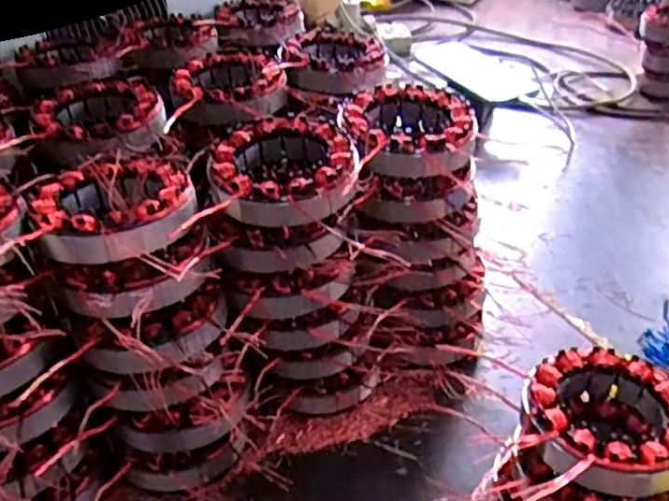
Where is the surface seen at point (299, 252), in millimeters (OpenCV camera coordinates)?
(-19, 1, 375)

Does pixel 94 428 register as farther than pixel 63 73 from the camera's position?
No

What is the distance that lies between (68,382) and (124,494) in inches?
3.30

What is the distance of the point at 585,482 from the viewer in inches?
13.42

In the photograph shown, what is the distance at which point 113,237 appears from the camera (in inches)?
13.29

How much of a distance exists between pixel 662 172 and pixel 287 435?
1.906ft

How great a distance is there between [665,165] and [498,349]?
432mm

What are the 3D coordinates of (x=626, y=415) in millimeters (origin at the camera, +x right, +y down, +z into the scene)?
(170, 96, 387)

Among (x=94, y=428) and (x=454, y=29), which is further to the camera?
(x=454, y=29)

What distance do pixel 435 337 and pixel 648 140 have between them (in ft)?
1.728

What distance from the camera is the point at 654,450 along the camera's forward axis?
1.071ft

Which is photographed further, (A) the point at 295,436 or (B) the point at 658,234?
(B) the point at 658,234

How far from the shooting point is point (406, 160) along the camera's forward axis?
1.329ft

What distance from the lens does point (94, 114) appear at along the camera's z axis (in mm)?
488

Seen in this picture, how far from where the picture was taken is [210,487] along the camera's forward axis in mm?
402

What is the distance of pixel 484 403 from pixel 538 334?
0.279ft

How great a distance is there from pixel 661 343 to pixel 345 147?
0.290 m

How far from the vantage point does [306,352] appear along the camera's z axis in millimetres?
440

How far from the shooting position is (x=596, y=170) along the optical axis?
2.488ft

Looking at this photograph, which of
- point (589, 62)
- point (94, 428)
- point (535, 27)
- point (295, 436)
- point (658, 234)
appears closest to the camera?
point (94, 428)

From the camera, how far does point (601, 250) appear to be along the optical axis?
625 mm

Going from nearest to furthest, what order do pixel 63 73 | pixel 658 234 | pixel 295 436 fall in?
pixel 295 436 < pixel 63 73 < pixel 658 234

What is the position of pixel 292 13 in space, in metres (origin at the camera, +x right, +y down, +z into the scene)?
(-0.041, -0.232, 0.654)
